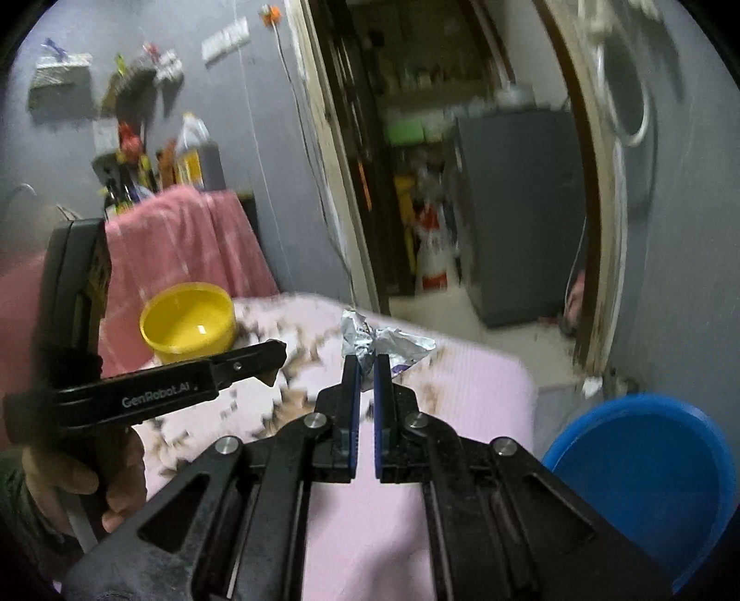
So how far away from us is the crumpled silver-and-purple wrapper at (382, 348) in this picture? Depth: 13.1cm.
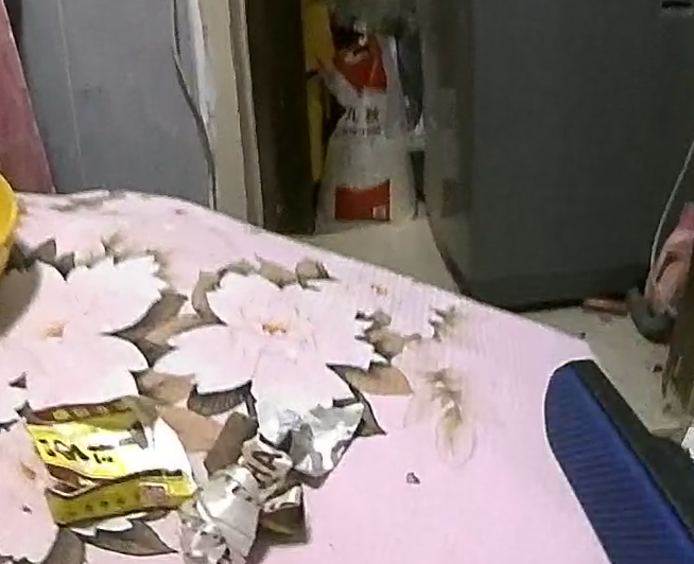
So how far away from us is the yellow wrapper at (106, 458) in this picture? Depth: 25.3cm.
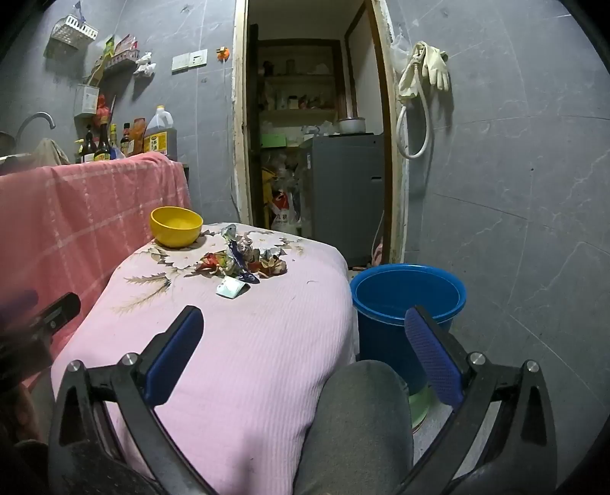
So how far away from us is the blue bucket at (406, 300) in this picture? Depth: 58.2cm.
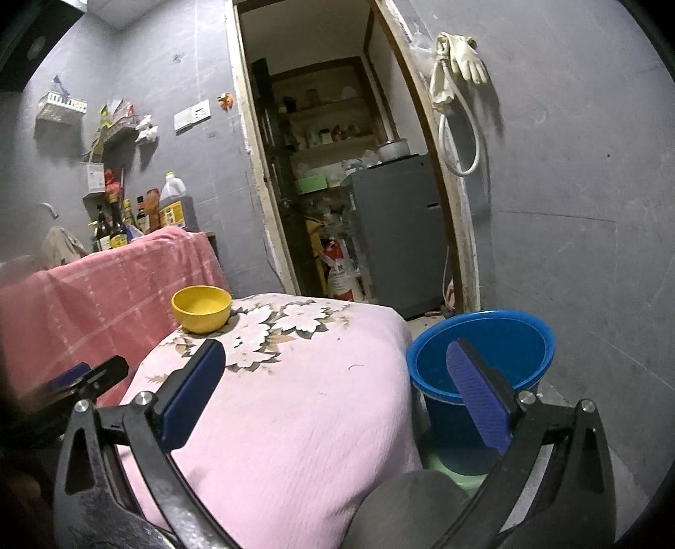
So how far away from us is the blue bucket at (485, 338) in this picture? Depth: 47.0cm.
